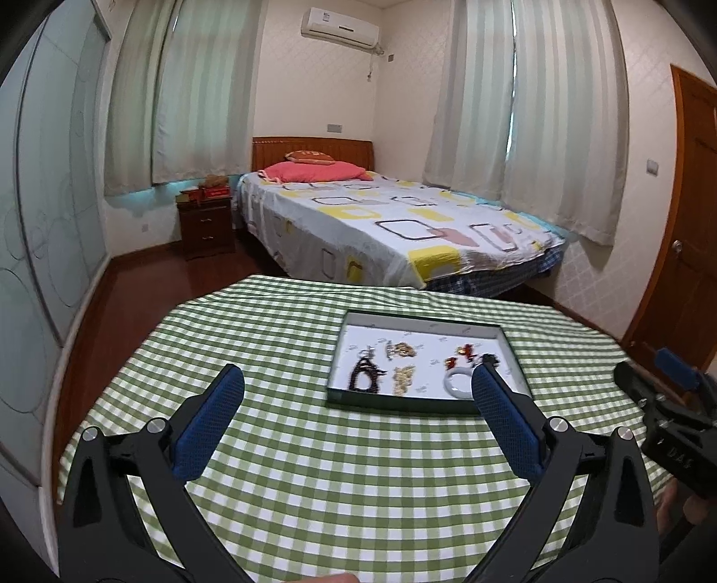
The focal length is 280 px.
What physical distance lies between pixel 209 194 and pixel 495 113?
226.7 centimetres

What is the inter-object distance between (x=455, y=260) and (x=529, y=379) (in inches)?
18.88

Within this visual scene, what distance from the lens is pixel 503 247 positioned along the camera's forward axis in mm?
1106

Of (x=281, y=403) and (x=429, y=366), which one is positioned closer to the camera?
(x=281, y=403)

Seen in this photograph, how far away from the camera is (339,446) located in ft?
1.045

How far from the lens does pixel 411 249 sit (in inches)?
31.16

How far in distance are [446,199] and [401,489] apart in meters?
1.858

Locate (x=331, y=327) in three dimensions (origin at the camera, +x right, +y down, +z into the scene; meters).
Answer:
(-0.055, 0.076, 0.549)

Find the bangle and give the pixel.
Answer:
(458, 387)

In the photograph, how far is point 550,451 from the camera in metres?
0.055

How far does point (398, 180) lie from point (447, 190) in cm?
60.2

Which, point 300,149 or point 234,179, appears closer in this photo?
point 234,179

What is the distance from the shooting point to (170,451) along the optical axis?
5.6 centimetres

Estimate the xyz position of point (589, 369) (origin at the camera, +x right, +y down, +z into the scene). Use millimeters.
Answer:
(529, 183, 446)

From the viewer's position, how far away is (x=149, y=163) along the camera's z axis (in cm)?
157.2

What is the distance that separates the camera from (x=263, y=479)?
262mm

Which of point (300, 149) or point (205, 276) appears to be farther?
point (300, 149)

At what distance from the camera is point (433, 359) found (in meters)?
0.481
